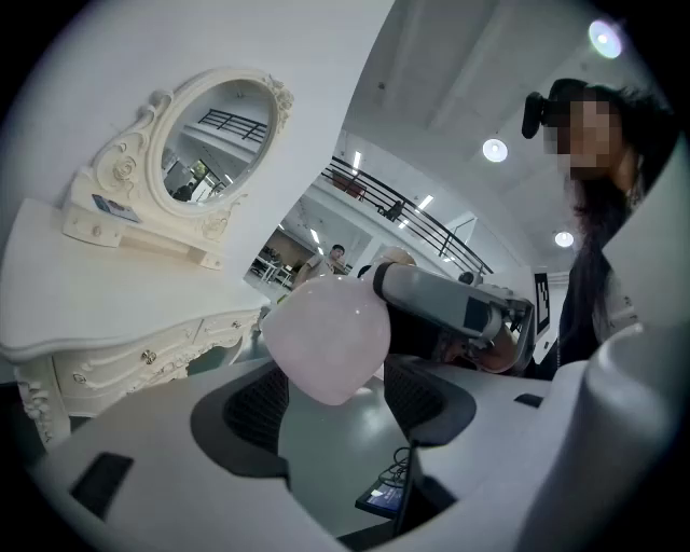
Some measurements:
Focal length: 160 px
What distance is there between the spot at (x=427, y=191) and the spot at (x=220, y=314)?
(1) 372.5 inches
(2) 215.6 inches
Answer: 2
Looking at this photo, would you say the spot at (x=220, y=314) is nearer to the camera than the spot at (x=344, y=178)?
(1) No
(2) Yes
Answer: 2
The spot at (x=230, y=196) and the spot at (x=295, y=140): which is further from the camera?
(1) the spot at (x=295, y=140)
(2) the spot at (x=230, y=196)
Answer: 1
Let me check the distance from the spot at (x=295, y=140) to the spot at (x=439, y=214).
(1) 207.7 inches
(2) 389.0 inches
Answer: 1
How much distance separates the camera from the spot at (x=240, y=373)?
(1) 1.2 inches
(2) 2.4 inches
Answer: 2
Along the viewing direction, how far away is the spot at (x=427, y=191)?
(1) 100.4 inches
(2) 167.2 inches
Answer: 2
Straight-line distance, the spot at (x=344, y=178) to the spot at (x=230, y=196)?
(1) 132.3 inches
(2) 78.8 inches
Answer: 1
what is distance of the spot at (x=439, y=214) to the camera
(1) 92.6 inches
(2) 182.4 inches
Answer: 2
